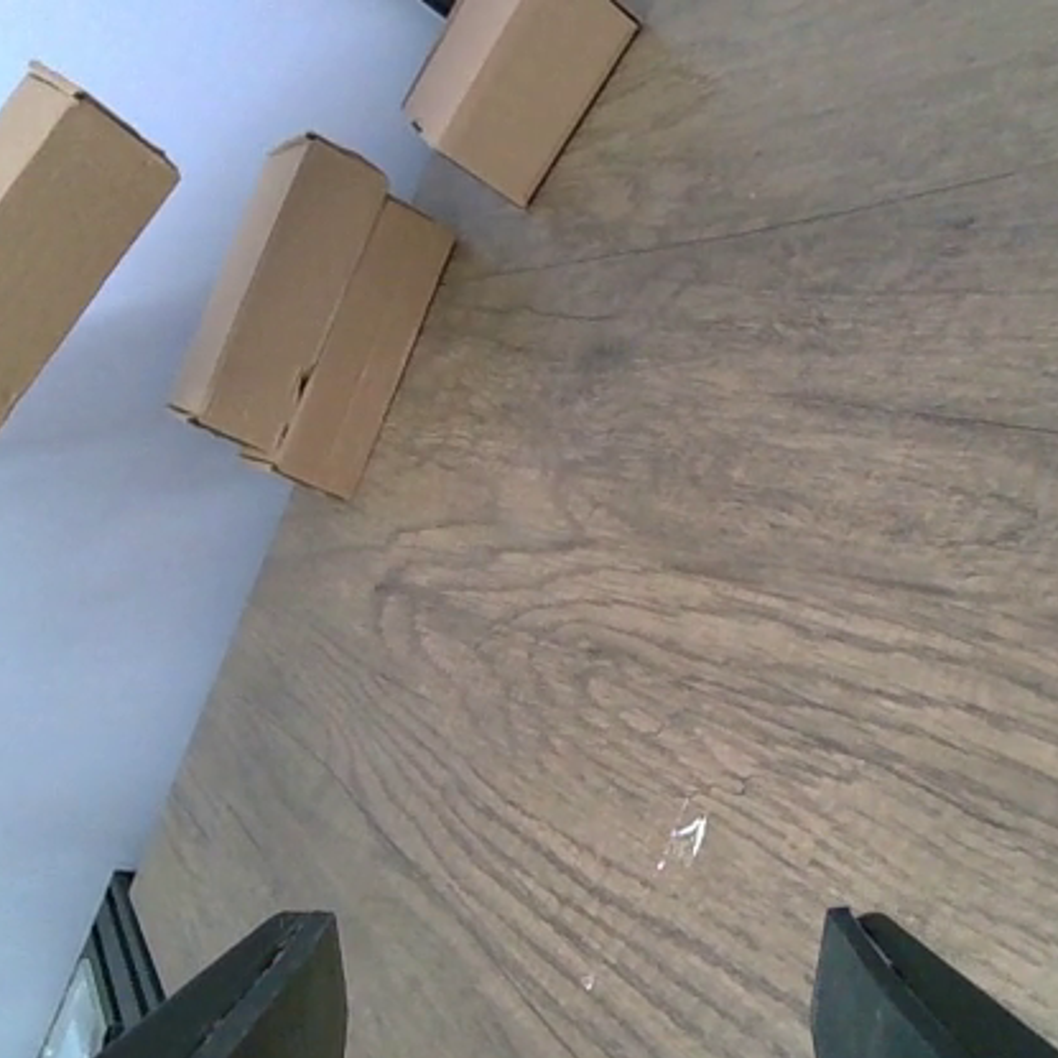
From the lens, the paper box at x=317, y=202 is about 57.8 cm away.
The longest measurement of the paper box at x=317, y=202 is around 17.8 cm.
